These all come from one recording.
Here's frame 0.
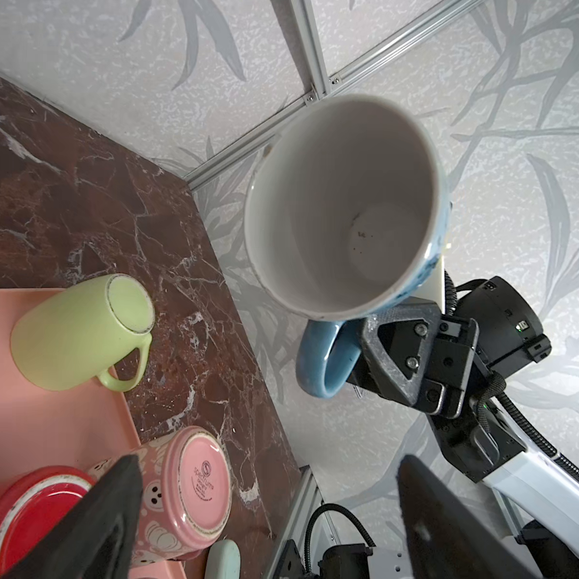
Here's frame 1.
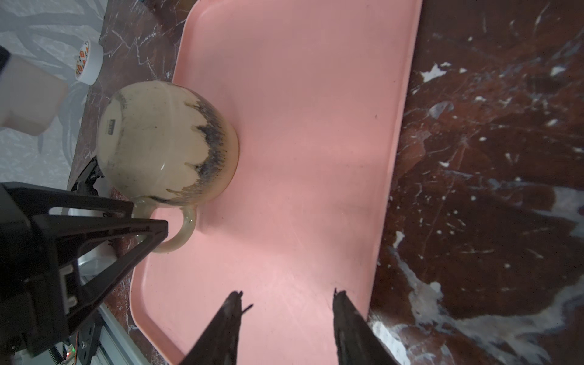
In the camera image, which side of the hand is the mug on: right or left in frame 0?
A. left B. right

A

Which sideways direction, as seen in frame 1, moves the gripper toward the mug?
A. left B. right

A

